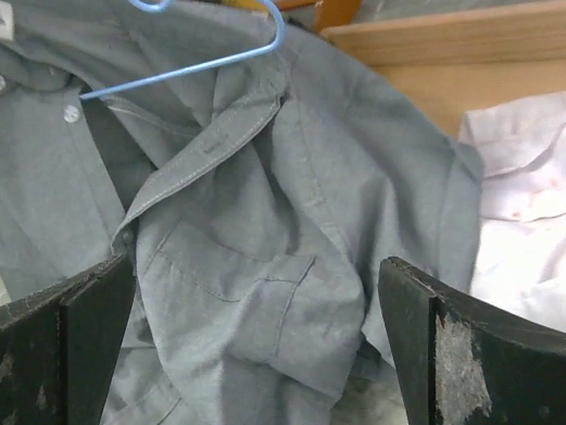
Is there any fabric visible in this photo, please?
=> Yes, there is fabric in view.
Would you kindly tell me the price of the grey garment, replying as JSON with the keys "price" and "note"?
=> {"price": null, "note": "I'm sorry, but the price of the grey garment can't be told from this photo."}
distance from fingertips to the point at pixel (557, 194) in centimetres? Tell me briefly.
=> I estimate 19.9 cm.
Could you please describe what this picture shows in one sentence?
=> A crumpled grey garment with seams and metal snaps lies beneath two dark gripper fingers, with a light-blue hanger-like piece on top, a wooden edge at the upper right and pale fabric at the right.
